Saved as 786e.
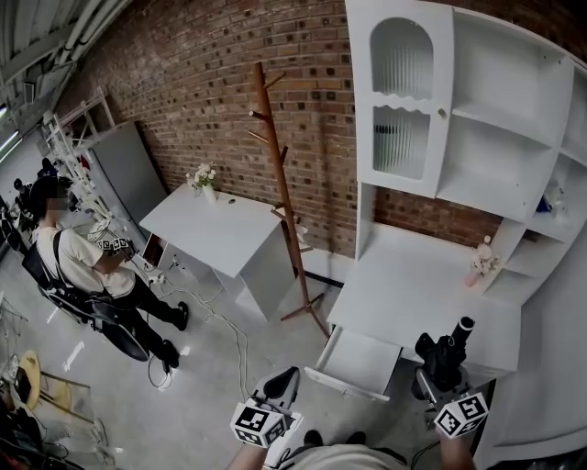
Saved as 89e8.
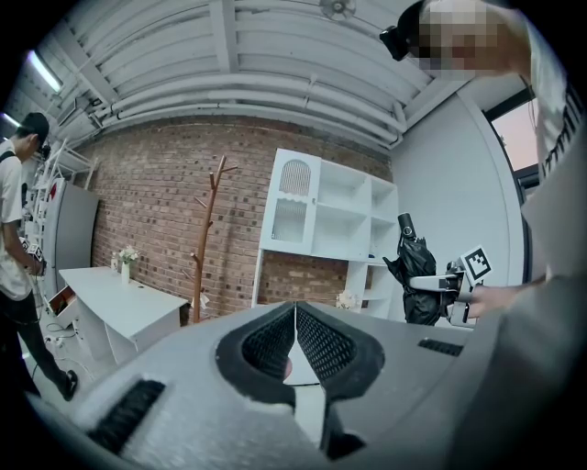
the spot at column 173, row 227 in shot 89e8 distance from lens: 936 millimeters
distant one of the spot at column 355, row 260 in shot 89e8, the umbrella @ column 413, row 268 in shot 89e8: The spot at column 355, row 260 in shot 89e8
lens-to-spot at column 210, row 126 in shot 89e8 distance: 1049 millimeters
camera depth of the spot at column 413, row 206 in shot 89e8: 1076 millimeters
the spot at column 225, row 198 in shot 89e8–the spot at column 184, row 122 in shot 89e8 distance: 1080 millimeters
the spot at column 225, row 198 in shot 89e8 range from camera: 1028 millimeters
